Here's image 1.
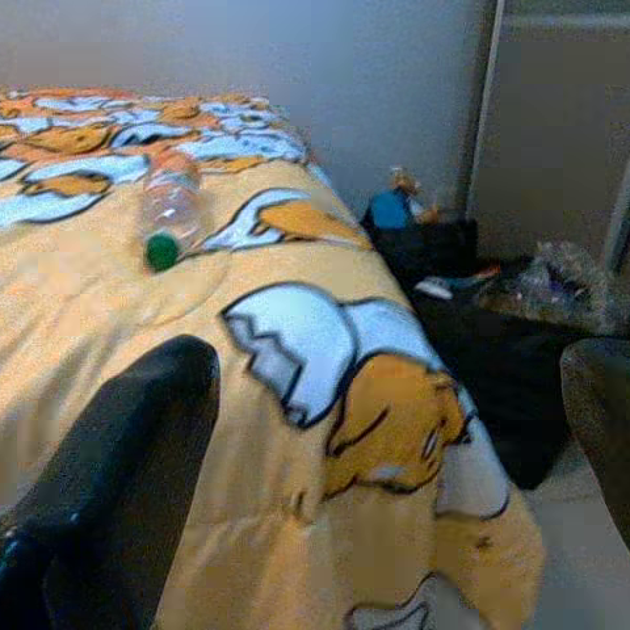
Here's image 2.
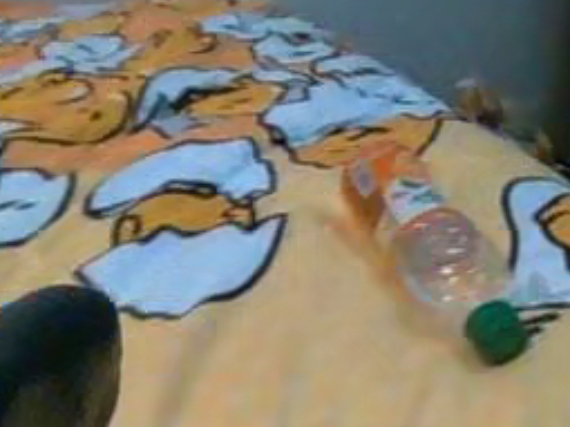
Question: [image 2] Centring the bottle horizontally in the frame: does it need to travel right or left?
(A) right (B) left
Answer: B

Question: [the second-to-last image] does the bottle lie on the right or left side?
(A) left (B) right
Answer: A

